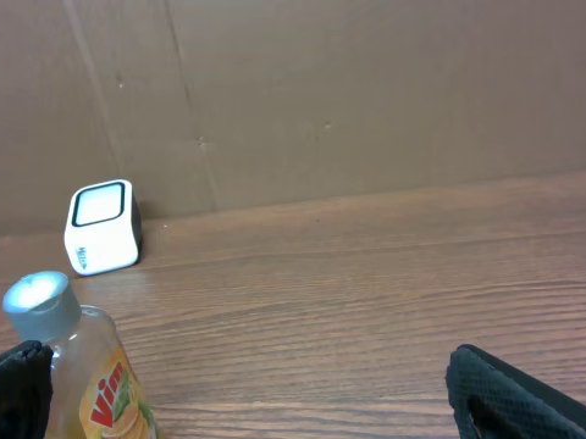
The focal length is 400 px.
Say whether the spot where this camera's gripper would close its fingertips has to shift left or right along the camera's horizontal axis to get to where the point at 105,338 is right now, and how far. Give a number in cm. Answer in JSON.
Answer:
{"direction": "left", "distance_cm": 9.4}

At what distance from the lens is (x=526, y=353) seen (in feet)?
1.047

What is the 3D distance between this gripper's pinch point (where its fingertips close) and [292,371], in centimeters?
25.1

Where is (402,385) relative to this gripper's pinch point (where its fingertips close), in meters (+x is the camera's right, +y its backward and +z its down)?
(0.090, -0.210, 0.091)

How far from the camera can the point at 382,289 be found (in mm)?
411

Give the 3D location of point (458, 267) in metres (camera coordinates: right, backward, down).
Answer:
(0.171, -0.427, 0.050)

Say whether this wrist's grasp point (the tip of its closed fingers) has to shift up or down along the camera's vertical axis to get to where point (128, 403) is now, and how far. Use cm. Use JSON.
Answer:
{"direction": "down", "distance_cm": 7.3}

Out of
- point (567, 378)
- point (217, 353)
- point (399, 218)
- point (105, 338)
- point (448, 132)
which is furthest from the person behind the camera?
point (448, 132)

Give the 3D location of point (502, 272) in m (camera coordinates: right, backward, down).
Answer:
(0.208, -0.412, 0.053)

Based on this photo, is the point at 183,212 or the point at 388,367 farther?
the point at 183,212

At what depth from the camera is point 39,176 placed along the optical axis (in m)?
0.638

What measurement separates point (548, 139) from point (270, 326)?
18.66 inches

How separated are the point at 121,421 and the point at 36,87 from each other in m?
0.560

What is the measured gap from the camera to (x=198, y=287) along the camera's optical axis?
457mm

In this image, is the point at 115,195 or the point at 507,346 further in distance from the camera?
the point at 115,195

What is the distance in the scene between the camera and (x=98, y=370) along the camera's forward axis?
0.201 metres

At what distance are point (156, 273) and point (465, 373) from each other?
458 millimetres

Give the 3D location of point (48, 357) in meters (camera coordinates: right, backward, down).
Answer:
(-0.059, -0.090, 0.033)

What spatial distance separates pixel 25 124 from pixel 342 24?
0.512 metres

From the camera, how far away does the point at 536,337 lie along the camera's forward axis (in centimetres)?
33.2

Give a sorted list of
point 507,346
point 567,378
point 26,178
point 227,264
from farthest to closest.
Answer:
point 26,178 → point 227,264 → point 507,346 → point 567,378

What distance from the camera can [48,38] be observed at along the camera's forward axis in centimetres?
53.8

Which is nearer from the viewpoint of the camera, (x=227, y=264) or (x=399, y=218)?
(x=227, y=264)

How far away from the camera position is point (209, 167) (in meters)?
0.616

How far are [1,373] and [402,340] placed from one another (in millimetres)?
319

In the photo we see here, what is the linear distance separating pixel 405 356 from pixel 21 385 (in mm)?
301

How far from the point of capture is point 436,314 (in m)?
0.369
